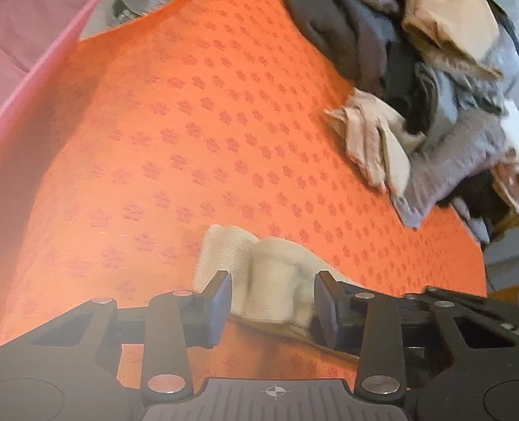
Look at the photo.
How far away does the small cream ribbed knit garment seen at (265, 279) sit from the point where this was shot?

About 0.19 meters from the camera.

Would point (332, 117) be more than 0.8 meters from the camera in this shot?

No.

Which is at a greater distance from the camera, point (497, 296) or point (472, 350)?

Point (497, 296) is further away.

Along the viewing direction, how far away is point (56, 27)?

Approximately 0.39 meters.

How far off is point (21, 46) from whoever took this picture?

Point (21, 46) sits about 0.42 meters away.

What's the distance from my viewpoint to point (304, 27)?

0.40 meters from the camera.

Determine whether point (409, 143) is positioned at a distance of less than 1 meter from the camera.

Yes.

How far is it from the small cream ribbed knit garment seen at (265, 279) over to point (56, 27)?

approx 0.44 meters

